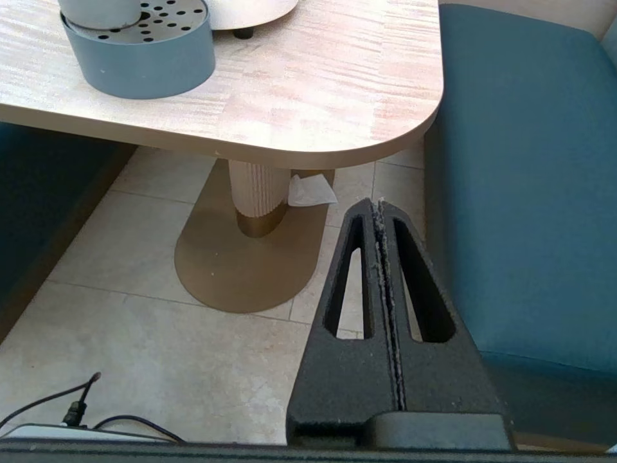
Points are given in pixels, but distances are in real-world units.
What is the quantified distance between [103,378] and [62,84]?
0.74 metres

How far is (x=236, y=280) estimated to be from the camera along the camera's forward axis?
1077 mm

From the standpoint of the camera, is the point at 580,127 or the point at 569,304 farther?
the point at 580,127

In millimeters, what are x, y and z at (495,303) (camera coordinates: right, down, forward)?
(268, 104, 577)

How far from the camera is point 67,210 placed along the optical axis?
1.08m

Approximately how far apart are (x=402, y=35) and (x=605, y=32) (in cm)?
116.9

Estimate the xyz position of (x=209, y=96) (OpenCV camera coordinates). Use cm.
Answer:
(-8.8, -12.0, 37.4)

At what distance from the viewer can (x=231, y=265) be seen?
1.10m

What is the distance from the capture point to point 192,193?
1.26 metres

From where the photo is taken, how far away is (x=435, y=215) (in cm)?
88.0

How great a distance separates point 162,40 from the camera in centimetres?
33.6

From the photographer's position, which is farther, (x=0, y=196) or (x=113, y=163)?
(x=113, y=163)

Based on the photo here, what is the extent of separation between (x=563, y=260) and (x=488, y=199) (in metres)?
0.16

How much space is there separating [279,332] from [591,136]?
813mm

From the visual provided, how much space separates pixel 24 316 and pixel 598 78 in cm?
149.8

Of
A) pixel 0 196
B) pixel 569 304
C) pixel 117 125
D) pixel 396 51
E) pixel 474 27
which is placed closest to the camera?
pixel 117 125

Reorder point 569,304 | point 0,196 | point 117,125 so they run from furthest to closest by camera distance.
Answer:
point 0,196 → point 569,304 → point 117,125

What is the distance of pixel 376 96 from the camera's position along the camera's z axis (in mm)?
384

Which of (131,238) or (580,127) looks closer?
(580,127)

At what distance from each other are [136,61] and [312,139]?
5.90 inches

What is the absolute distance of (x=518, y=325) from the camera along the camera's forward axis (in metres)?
0.56

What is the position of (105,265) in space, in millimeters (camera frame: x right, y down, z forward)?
(-517, 88, 1092)

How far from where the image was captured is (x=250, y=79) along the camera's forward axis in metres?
0.39
